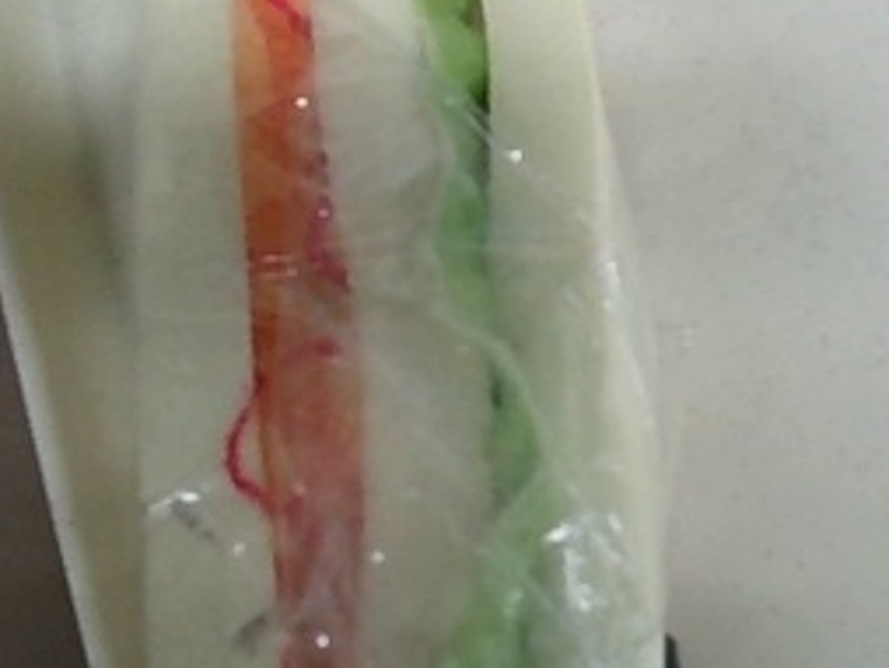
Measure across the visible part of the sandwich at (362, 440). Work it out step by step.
Actual size ~ 4.6 cm
Endpoints: (141, 447), (655, 431)
Apparent size = sqrt((655 - 141)**2 + (447 - 431)**2) = 514 px
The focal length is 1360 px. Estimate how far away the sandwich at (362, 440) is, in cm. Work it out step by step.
Depth = focal length * actual size / apparent size = 1360 * 4.6 / 514 = 12.2 cm
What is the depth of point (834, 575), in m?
0.201
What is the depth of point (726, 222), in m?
0.188
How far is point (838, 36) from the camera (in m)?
0.183
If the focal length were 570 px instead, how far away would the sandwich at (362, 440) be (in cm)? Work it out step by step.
Depth = focal length * actual size / apparent size = 570 * 4.6 / 514 = 5.1 cm
